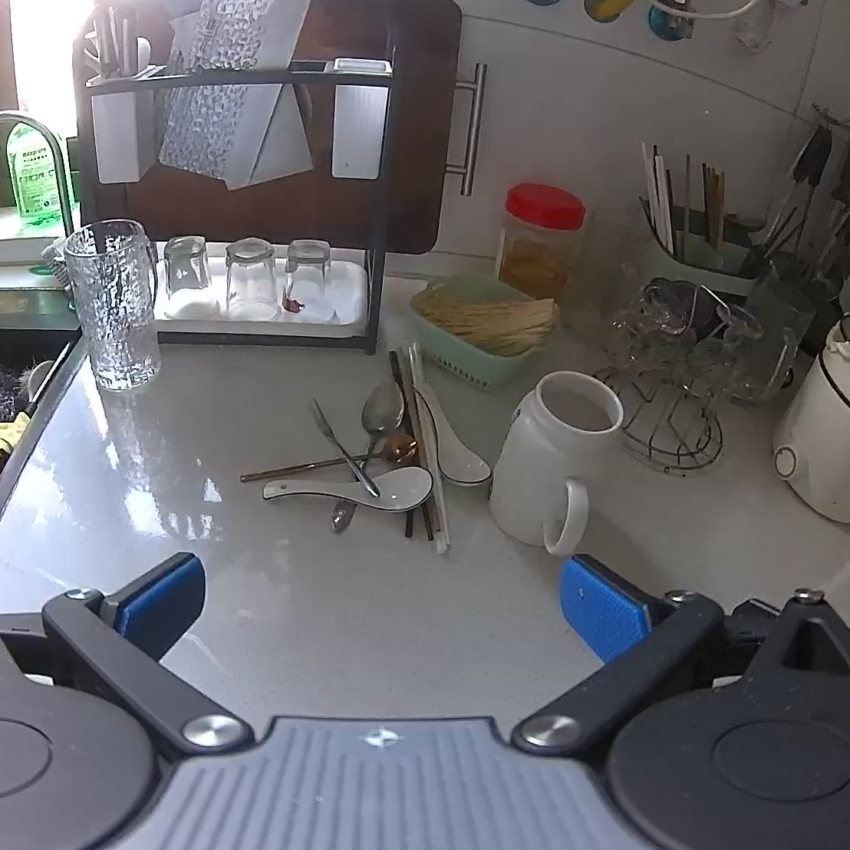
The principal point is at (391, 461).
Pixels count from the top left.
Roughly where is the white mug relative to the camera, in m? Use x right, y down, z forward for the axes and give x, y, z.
(0.107, 0.017, 0.398)

